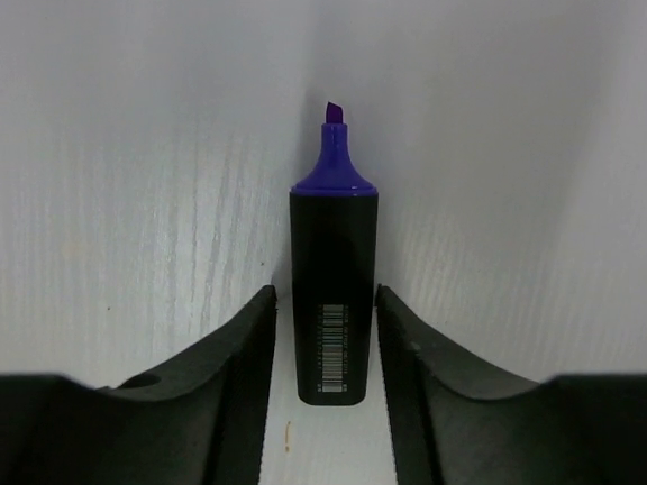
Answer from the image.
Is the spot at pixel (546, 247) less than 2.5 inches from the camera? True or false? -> false
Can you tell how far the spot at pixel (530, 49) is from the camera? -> The spot at pixel (530, 49) sits 5.3 inches from the camera.
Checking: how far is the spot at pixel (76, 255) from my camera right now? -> Along the camera's viewing axis, the spot at pixel (76, 255) is 5.9 inches out.
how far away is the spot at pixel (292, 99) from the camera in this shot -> From the lens, the spot at pixel (292, 99) is about 5.5 inches away.
